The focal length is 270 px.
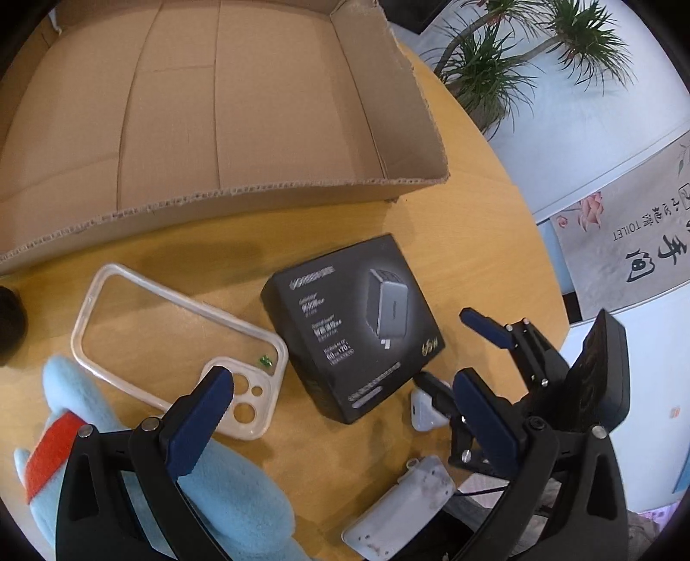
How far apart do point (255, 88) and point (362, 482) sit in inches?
14.25

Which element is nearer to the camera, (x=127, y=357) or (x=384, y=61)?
(x=127, y=357)

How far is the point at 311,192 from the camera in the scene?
0.515ft

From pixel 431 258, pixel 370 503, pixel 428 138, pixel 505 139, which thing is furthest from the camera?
pixel 505 139

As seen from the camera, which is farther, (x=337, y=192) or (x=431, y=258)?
(x=431, y=258)

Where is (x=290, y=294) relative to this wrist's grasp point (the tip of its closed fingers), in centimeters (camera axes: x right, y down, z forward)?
(-2.9, -3.0, 2.3)

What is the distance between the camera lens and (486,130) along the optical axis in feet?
4.231

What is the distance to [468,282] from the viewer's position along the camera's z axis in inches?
11.63

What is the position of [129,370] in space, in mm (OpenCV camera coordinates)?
(-135, 54, 124)

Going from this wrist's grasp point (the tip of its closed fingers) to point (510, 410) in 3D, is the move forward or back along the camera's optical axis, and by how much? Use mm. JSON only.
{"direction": "back", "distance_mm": 57}

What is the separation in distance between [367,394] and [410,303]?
74mm

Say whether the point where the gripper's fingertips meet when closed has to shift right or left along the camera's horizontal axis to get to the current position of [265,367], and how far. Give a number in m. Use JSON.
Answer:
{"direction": "left", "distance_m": 0.050}

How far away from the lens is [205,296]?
163mm

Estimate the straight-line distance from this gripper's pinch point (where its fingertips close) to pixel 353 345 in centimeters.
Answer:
3.4

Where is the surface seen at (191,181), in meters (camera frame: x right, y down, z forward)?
(-0.113, -0.080, 0.167)

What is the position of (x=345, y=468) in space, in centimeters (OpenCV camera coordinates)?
(0.4, 13.9, 17.0)

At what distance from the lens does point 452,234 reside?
308 mm

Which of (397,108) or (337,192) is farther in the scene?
(397,108)

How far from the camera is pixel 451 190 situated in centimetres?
34.4

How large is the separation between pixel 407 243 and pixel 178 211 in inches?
8.36

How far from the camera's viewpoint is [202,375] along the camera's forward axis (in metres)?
0.146

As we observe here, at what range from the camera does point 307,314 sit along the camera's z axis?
0.155 m

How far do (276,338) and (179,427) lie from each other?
0.108 meters

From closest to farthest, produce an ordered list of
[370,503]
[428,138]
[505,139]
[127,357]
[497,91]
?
[127,357] < [370,503] < [428,138] < [497,91] < [505,139]

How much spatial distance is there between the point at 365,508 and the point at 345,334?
6.18 inches

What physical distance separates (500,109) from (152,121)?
183.0 cm

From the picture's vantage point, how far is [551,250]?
1.377 m
